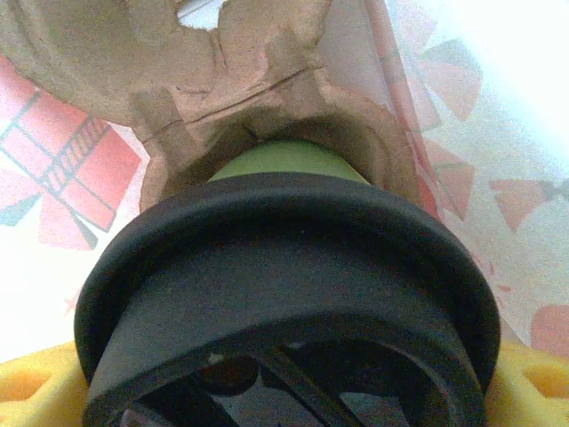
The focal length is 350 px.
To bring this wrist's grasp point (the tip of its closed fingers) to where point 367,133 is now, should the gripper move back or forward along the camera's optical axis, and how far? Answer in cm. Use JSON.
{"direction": "forward", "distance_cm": 5.2}

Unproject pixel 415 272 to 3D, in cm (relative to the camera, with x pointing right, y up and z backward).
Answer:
(2.6, -1.1, -7.0)

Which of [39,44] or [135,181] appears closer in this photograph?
[39,44]

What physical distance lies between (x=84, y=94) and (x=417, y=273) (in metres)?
0.14

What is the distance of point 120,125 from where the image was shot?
15.8 cm

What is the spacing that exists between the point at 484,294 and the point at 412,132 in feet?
0.36

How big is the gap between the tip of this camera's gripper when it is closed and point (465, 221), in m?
0.13

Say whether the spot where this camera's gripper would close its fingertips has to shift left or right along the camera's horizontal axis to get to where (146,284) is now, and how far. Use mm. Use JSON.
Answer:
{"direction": "left", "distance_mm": 29}

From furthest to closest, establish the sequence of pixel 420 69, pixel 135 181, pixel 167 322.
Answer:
1. pixel 135 181
2. pixel 420 69
3. pixel 167 322

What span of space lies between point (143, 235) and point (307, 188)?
0.03m

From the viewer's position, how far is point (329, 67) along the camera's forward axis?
0.15 meters

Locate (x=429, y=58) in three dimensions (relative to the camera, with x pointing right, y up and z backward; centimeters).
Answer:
(6.2, 6.8, -14.8)

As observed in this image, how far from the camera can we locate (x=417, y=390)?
79 millimetres

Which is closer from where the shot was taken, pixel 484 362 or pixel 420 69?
pixel 484 362

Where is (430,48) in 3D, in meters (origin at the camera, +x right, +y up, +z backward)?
(0.062, 0.071, -0.146)

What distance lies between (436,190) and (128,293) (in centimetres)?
15.1

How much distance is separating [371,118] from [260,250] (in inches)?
3.88

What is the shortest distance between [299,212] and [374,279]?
18 mm

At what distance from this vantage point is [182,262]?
68 millimetres

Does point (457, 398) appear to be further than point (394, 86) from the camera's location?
No

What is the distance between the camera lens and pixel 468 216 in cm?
17.8

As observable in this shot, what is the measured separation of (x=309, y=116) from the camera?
143 millimetres

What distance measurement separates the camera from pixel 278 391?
82mm

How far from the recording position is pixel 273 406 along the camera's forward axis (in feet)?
0.28

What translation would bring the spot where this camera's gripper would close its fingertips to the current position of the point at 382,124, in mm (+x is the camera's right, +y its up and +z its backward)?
(39, 73, -49)

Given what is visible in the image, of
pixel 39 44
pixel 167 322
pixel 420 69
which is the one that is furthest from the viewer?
pixel 420 69

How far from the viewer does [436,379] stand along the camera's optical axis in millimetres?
61
